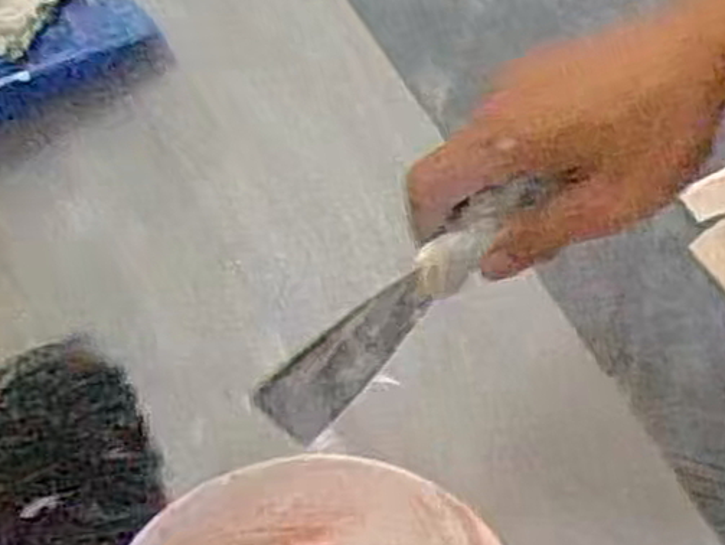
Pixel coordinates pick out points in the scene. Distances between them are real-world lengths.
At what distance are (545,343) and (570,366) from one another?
0.020 m

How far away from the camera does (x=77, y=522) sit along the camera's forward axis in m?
0.575

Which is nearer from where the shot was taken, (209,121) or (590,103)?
(590,103)

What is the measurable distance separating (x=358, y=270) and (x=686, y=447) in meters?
0.226

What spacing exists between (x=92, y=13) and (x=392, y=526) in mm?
385

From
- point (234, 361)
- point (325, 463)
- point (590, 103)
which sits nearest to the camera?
point (590, 103)

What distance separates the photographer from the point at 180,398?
62.7 centimetres

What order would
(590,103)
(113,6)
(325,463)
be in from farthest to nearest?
(113,6)
(325,463)
(590,103)

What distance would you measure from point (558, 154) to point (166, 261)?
0.319 meters

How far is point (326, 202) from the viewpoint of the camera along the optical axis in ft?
2.192

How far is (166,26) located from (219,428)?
0.870ft

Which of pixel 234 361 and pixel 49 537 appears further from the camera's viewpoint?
pixel 234 361

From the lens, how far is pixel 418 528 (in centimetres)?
56.4

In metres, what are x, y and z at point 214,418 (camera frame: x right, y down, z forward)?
(-0.087, 0.087, 0.627)

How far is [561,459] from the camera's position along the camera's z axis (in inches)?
23.79

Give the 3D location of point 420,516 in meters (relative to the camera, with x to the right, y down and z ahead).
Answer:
(0.031, 0.131, 0.560)

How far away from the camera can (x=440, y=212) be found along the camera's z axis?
444 mm

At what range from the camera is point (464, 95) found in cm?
68.8

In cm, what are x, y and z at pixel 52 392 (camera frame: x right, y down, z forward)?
(-17.3, 6.7, 60.1)

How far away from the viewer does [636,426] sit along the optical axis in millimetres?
609

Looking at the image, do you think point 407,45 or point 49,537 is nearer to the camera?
point 49,537

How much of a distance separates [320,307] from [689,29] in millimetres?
323

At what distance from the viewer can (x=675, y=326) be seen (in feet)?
2.055
